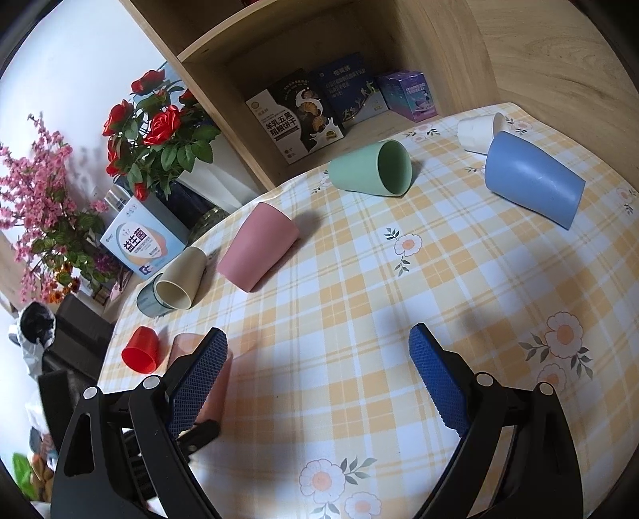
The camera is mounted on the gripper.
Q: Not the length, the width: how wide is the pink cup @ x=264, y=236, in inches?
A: Roughly 2.5 inches.
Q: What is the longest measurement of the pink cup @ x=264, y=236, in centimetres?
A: Looks like 10.5 centimetres.
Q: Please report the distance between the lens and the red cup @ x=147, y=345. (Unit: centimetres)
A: 32.7 centimetres, roughly.
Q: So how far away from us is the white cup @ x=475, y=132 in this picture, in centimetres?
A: It's 24.3 centimetres away.
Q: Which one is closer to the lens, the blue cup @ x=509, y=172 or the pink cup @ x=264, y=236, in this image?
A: The blue cup is closer to the camera.
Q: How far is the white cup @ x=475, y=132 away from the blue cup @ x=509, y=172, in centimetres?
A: Around 11.9 centimetres, point to point.
